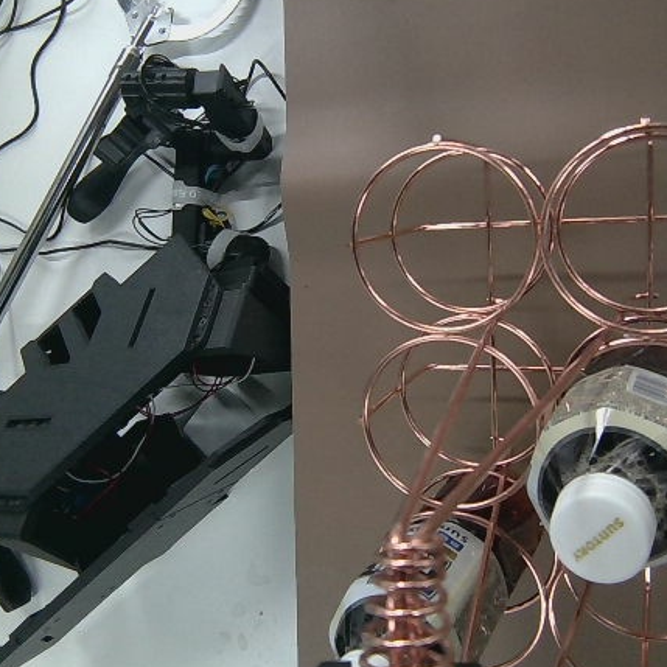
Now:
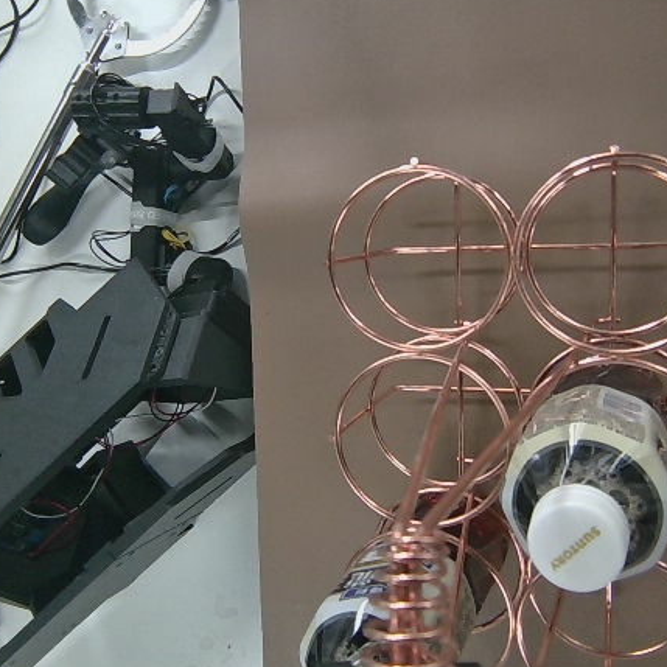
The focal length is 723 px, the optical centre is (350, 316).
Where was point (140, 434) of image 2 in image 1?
[179, 405]
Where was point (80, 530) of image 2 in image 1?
[121, 496]
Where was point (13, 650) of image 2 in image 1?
[57, 608]
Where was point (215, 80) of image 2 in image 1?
[255, 63]
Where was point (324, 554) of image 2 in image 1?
[357, 520]
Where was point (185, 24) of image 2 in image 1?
[227, 9]
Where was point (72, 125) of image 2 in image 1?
[119, 105]
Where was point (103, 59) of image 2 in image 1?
[147, 43]
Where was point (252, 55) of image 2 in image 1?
[295, 37]
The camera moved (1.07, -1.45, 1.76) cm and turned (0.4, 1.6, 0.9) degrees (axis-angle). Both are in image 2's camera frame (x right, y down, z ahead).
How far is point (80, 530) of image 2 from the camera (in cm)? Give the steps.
In image 1: (121, 496)
Lens distortion: small
Without the rotation = (121, 496) rotated by (-0.4, -1.6, -0.9) degrees = (101, 507)
Parallax in y = 507 - 530 = -23 px
Pixels from centre = 507 - 316 = 191 px
Depth = (focal length * move down - pixels from centre * move ahead) / parallax = (723 * (-1.45) - 191 * 1.76) / (-23) = (-1048.35 - 336.16) / (-23) = -1384.51 / (-23) = 60.2 cm
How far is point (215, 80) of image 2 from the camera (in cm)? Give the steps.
In image 1: (255, 63)
Lens distortion: small
Without the rotation = (255, 63) rotated by (-0.4, -1.6, -0.9) degrees = (231, 69)
Parallax in x = 231 - 215 = 16 px
Pixels from centre = 231 - 350 = -119 px
Depth = (focal length * move right - pixels from centre * move ahead) / parallax = (723 * 1.07 - (-119) * 1.76) / 16 = (773.61 - (-209.44)) / 16 = 983.05 / 16 = 61.4 cm
